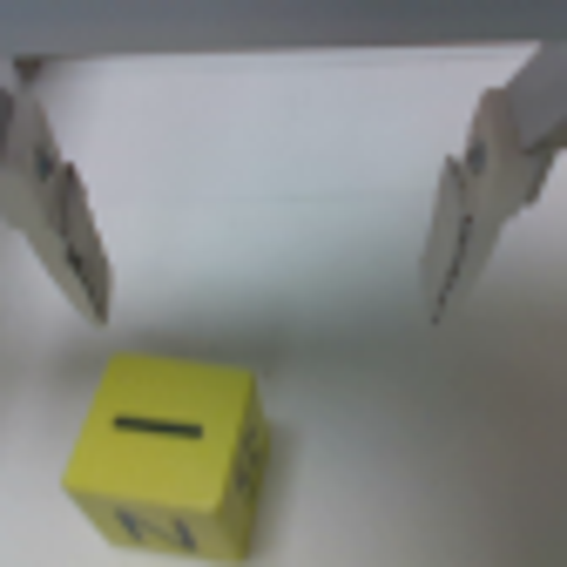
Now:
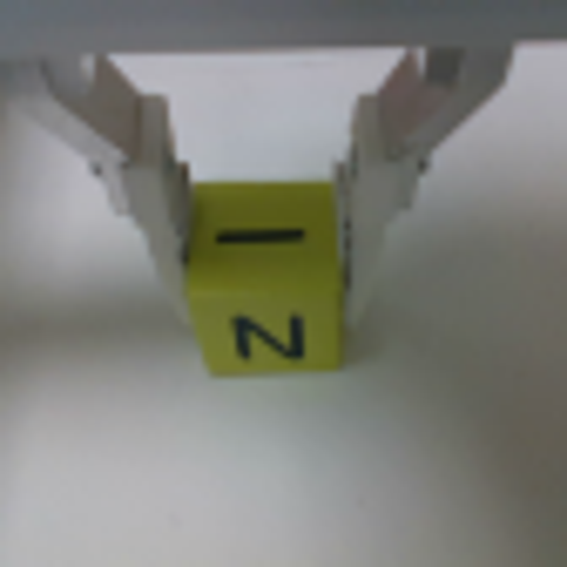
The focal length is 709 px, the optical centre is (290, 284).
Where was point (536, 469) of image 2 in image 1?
out of view
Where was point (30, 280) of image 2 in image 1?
out of view
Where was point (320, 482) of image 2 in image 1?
out of view
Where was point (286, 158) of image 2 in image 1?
[265, 295]
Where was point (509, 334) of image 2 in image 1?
[485, 523]
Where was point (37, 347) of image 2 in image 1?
out of view
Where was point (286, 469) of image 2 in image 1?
out of view
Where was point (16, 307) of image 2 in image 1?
out of view
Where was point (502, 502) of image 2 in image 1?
out of view
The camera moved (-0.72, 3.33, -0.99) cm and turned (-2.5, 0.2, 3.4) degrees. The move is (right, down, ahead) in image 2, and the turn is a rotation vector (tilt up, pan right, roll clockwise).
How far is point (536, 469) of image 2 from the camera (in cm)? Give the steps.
Match in image 1: out of view, so can't triangulate
Estimated depth ~ 16.1 cm
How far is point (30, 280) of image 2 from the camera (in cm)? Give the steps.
Match in image 1: out of view, so can't triangulate
Estimated depth ~ 20.3 cm
